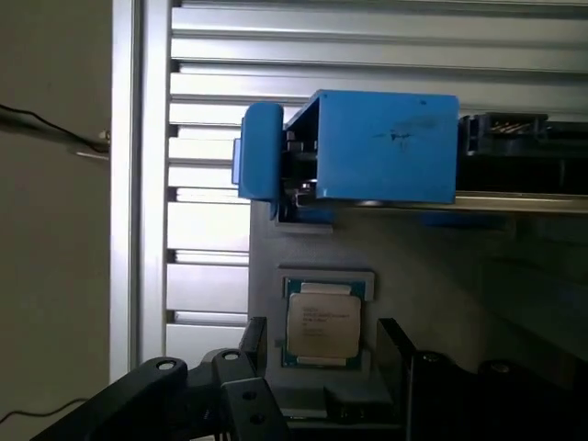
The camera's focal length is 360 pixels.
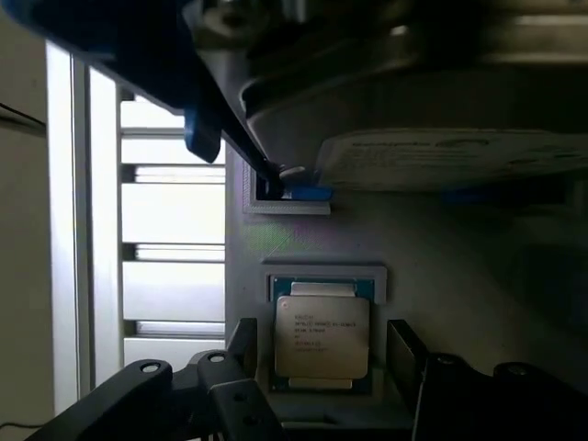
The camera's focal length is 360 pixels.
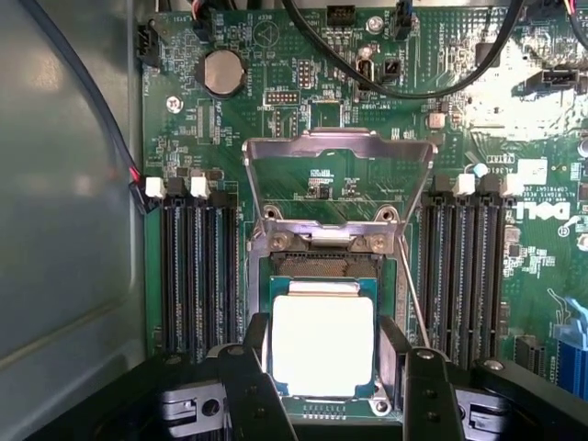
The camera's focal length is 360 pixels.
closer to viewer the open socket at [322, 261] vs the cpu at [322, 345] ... the cpu
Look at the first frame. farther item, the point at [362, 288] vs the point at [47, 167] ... the point at [47, 167]
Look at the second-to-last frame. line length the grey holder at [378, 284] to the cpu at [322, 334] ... 3.3 centimetres
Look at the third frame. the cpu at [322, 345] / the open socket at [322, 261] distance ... 4.3 centimetres
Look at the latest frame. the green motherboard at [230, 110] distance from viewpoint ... 17.5 centimetres
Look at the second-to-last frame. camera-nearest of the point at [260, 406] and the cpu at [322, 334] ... the point at [260, 406]
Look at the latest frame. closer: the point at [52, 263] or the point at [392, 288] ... the point at [52, 263]
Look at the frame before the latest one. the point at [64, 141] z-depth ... 17.5 centimetres
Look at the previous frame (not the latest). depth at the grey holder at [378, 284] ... 16.0 centimetres
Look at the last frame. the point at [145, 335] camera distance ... 18.8 centimetres
